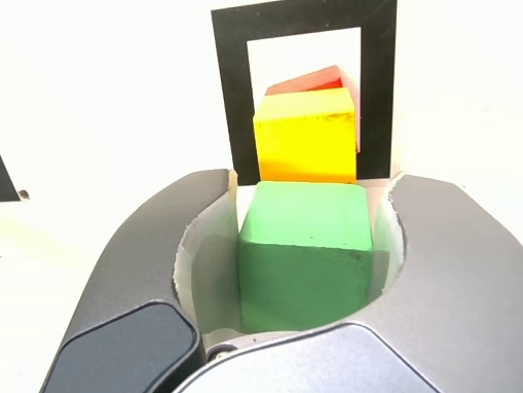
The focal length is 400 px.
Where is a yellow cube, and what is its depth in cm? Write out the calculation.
Pixel: (303, 129)
Edge pixels: (255, 137), (355, 135)
Size in pixels = √((355 − 255)² + (137 − 135)²) = 100 px
Actual size ≈ 4.0 cm
Depth = focal length × actual size ÷ size in pixels = 400 × 4.0 ÷ 100 = 16.0 cm
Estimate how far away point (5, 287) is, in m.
0.356
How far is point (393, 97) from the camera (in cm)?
22.6
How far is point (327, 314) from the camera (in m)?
0.117
